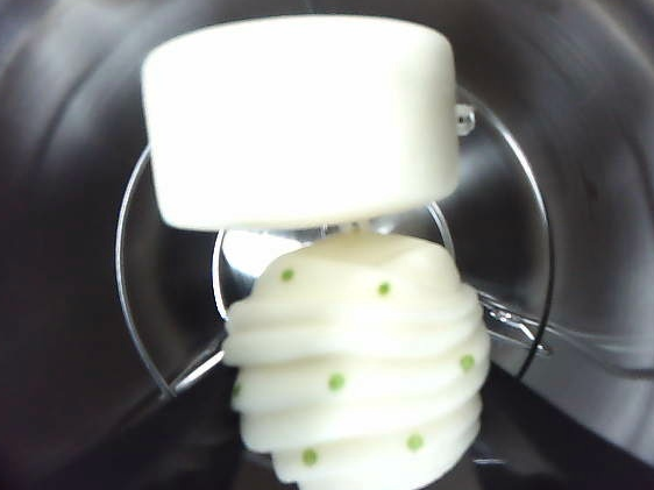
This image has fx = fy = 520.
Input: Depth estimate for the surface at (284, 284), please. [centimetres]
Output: Around 9.1 cm.
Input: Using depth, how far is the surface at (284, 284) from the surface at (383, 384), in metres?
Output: Around 0.024 m.
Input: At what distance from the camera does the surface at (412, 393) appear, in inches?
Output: Around 3.4 in.
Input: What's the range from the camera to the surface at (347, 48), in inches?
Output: Around 3.3 in.
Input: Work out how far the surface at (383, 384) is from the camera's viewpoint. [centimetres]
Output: Around 8.5 cm.
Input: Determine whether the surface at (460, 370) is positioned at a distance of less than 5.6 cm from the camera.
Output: No.
